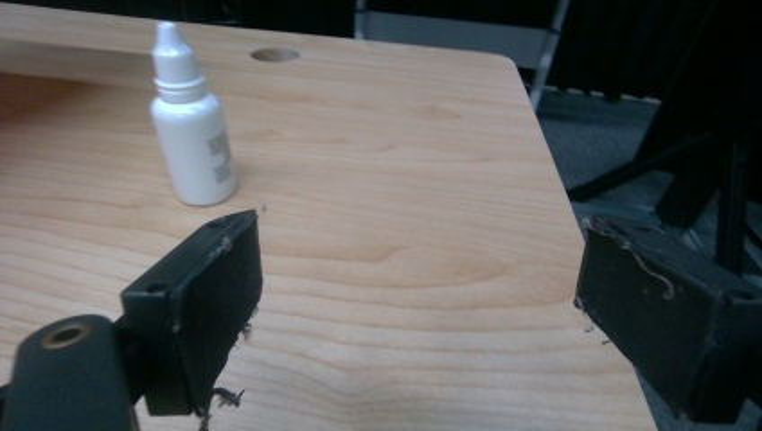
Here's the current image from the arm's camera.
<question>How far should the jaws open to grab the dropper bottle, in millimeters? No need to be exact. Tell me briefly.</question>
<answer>31 mm or so.</answer>
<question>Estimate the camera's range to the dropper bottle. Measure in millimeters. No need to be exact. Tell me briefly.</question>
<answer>Roughly 175 mm from the viewpoint.</answer>
